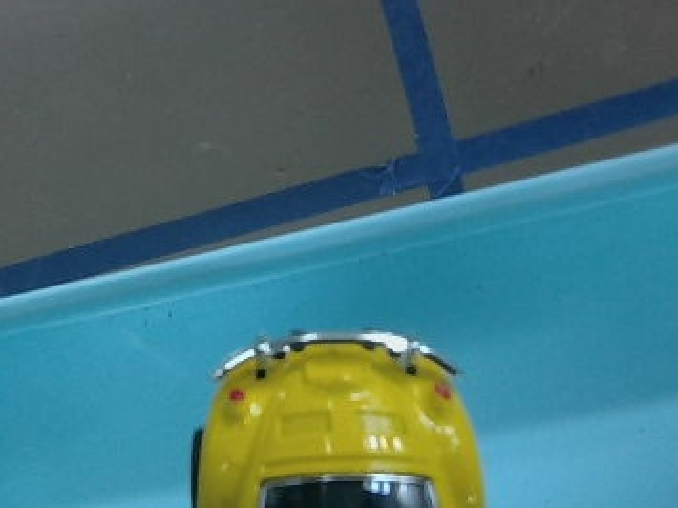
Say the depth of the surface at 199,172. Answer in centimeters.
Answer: 26.7 cm
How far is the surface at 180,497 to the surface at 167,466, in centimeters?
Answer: 1.0 cm
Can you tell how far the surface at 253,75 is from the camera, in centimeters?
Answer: 26.6 cm
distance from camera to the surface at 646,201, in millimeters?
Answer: 256 mm
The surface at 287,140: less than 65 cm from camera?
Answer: yes
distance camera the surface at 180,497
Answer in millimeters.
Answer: 267 mm
